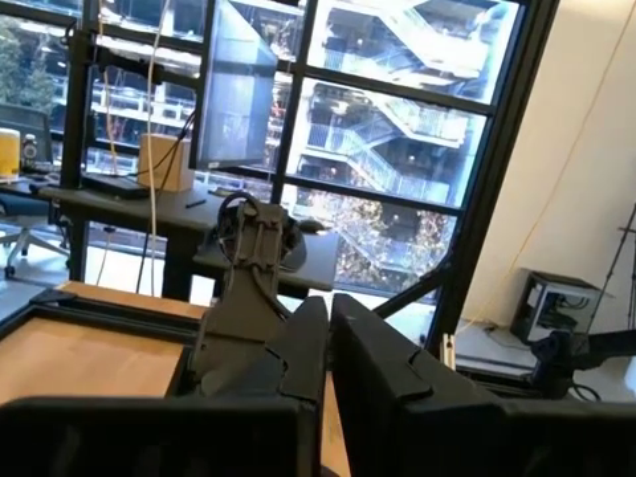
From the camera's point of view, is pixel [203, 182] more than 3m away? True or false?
false

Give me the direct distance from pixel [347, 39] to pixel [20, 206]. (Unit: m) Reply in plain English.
Just about 2.54m.

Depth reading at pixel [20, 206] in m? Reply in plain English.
The camera is 2.65m from pixel [20, 206].

